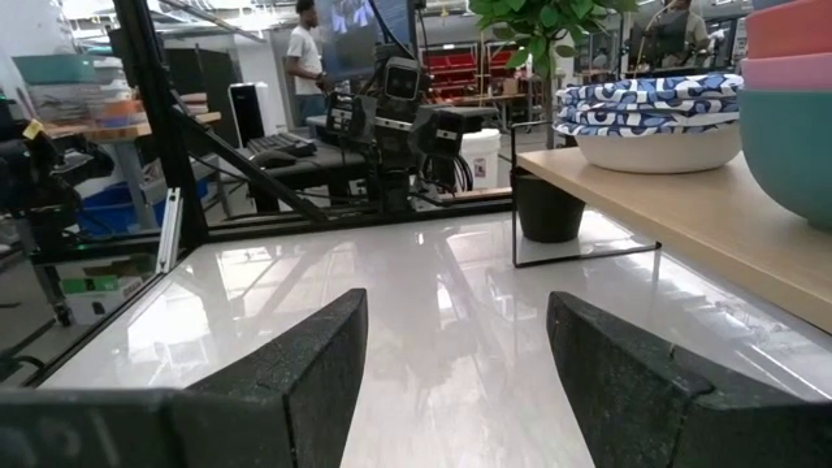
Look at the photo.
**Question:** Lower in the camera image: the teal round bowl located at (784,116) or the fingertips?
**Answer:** the fingertips

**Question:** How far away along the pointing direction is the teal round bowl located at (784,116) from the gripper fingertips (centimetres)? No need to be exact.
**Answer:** 12

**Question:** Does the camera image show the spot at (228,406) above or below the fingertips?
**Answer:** below

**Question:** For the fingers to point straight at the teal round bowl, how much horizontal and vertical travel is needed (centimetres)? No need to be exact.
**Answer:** 17 to the right, 4 up

